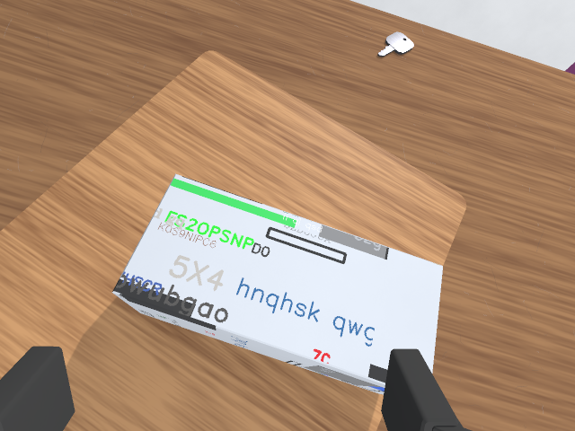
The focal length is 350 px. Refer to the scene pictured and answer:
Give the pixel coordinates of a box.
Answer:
(281, 285)

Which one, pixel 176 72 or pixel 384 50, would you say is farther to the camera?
pixel 384 50

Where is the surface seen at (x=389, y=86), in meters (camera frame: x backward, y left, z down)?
(-0.363, -0.106, -0.133)

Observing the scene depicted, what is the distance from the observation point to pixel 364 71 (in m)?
0.367

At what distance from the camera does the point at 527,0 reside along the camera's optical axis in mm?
496

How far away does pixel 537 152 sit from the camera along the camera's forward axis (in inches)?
14.06

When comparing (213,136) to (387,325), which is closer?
(387,325)

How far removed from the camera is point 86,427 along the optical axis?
20.4cm

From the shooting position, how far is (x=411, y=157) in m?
0.328

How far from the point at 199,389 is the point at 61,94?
0.263m

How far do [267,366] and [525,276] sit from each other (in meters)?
0.227

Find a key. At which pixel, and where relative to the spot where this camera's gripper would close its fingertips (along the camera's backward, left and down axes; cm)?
[396,44], offset (-29.5, -13.6, -23.3)

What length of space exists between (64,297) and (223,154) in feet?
0.507

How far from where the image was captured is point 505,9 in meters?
0.513

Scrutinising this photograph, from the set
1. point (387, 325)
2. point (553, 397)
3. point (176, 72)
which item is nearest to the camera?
point (387, 325)

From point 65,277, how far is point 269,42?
0.285 m

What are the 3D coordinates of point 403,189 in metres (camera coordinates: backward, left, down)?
(-0.309, -0.103, -0.023)

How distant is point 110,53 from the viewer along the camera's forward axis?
32.4 cm

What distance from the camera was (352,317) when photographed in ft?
0.618
